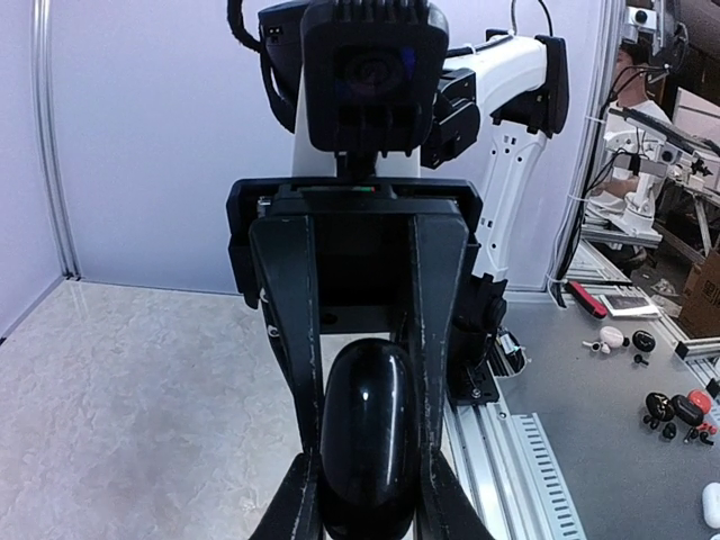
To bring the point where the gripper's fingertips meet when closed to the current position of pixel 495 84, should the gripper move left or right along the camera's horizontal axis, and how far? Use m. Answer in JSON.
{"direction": "right", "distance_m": 0.112}

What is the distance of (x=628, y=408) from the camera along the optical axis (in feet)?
1.54

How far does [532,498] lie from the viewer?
0.36 metres

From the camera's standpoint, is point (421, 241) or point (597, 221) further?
point (597, 221)

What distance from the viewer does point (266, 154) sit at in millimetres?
635

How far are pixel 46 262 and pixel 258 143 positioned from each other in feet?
1.67

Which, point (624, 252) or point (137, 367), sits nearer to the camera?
point (137, 367)

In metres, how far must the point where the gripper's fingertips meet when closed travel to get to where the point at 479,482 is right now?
0.36

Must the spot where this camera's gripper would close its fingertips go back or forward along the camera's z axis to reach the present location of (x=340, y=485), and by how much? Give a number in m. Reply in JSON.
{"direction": "back", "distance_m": 0.023}

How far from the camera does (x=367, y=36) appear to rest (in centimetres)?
8.0

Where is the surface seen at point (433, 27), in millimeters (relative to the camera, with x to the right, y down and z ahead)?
(17, -55, 78)

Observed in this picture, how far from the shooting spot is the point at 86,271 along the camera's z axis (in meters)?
0.73

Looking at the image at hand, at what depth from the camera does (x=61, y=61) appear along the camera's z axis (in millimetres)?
519

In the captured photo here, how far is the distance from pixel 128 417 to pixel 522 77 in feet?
1.90

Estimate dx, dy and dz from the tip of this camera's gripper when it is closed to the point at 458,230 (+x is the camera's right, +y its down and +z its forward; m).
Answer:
(0.032, -0.065, 0.038)

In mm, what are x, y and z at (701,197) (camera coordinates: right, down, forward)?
(3207, -692, 2738)

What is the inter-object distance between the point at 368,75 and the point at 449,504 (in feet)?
0.32

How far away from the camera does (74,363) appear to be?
46.6 centimetres

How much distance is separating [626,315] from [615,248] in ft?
1.84

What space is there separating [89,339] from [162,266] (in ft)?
0.78

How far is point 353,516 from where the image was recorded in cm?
6.9

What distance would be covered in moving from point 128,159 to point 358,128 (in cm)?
68.8

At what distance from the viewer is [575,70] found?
56.8 cm

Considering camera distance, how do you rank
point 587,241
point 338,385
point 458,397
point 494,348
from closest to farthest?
1. point 338,385
2. point 458,397
3. point 494,348
4. point 587,241

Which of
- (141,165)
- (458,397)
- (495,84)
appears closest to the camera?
(495,84)

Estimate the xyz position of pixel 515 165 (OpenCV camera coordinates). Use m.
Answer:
(0.182, -0.123, 0.433)

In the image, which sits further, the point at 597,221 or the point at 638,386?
the point at 597,221
